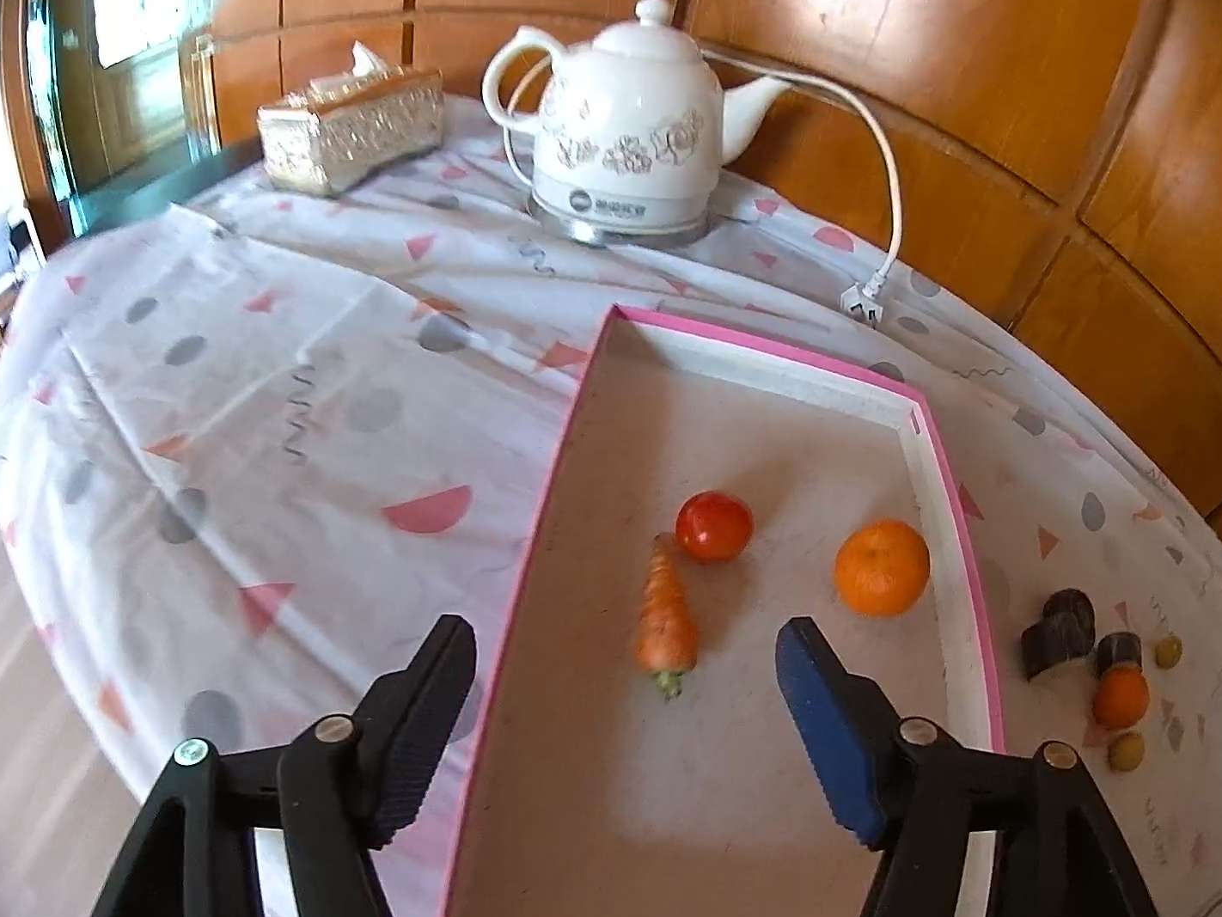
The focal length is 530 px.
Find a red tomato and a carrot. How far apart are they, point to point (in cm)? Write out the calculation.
Red tomato: pixel (711, 525), depth ≈ 19.6 cm
Carrot: pixel (669, 641), depth ≈ 16.6 cm
Difference across the image ≈ 4.0 cm
Depth difference = 19.6 - 16.6 = 3.0 cm
Distance = sqrt(difference across the image^2 + depth difference^2) = sqrt(4.0^2 + 3.0^2) = 5.0 cm
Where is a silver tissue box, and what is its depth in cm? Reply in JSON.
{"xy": [325, 137], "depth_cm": 33.0}
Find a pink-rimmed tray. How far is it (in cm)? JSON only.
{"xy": [644, 846], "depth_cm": 14.0}
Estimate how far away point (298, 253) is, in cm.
30.6
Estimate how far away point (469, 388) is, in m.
0.252
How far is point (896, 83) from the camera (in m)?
0.295
